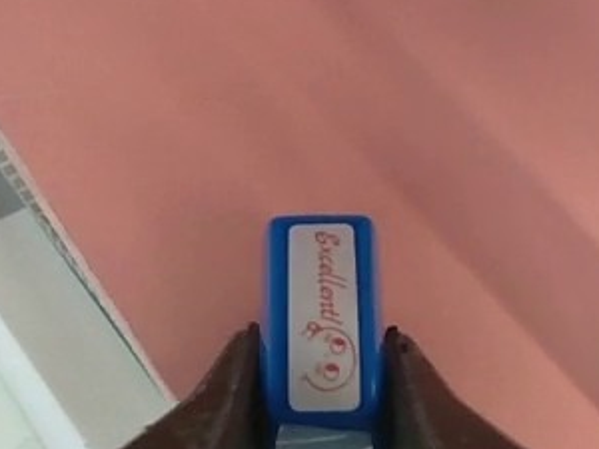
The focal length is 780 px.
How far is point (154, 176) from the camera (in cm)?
17.7
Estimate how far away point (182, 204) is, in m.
0.175
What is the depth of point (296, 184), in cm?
18.2
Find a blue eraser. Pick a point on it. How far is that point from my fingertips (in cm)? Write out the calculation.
Where the fingertips would meet: pixel (325, 352), depth ≈ 14.9 cm
Blue eraser: pixel (324, 366), depth ≈ 12.2 cm
Ahead = object depth - fingertip depth = 12.2 - 14.9 = -2.7 cm
Right of the fingertips ≈ 0.0 cm
Down from the fingertips ≈ -0.1 cm
Total distance = √(ahead² + right² + down²) = √((-2.7)² + 0.0² + (-0.1)²) = 2.7 cm
